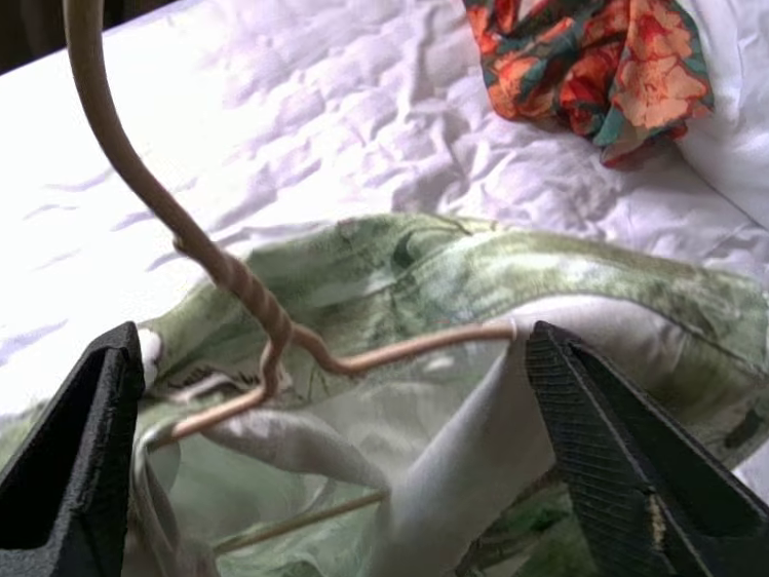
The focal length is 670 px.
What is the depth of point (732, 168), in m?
0.743
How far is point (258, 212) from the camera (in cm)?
71.3
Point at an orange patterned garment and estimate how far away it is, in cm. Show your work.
Location: (593, 67)
Edge pixels: (485, 81), (709, 81)
Size in pixels = 709 - 485 = 224 px
True size ≈ 24.2 cm
Distance from the camera = focal length * true size / size in pixels = 670 * 24.2 / 224 = 72.4 cm
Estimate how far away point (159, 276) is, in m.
0.664
